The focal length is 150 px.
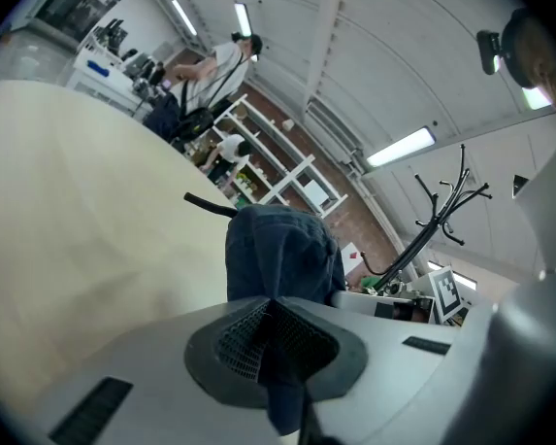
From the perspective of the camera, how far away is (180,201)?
345 millimetres

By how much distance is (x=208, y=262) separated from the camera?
0.275 m

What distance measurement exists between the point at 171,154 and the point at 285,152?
120.19 inches

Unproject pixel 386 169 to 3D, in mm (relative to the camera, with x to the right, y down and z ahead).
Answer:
(1851, -903, 2130)

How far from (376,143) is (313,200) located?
5.078 feet

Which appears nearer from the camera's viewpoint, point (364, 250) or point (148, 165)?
point (148, 165)

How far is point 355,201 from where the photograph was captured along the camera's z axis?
3339 millimetres

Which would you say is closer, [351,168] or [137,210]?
[137,210]

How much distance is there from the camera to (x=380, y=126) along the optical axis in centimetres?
178.9

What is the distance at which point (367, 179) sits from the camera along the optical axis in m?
3.103

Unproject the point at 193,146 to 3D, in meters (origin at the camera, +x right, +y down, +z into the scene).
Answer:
(-1.844, -1.701, 2.761)

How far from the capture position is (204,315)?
7.8cm

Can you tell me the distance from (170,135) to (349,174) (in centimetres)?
323.5

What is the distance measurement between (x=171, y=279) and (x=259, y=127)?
375.2 centimetres

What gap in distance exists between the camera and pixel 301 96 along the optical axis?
8.687ft

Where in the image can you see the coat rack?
[447,208]

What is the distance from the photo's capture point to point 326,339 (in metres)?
0.073

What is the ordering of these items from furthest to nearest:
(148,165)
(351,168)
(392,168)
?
(351,168) → (392,168) → (148,165)
